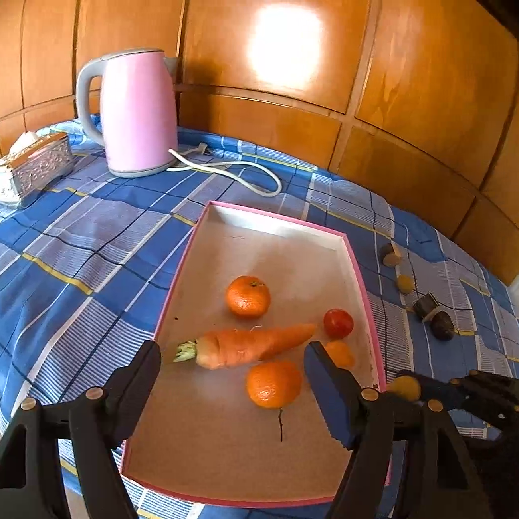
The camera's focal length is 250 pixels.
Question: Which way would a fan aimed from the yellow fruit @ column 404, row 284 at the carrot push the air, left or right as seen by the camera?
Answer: left

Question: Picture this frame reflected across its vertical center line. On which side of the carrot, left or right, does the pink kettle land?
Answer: right

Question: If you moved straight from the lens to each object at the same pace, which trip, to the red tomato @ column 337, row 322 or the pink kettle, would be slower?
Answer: the pink kettle

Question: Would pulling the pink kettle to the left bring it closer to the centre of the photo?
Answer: no

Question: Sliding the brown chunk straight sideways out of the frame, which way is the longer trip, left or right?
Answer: left

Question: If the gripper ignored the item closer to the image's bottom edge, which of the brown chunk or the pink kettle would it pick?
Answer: the pink kettle

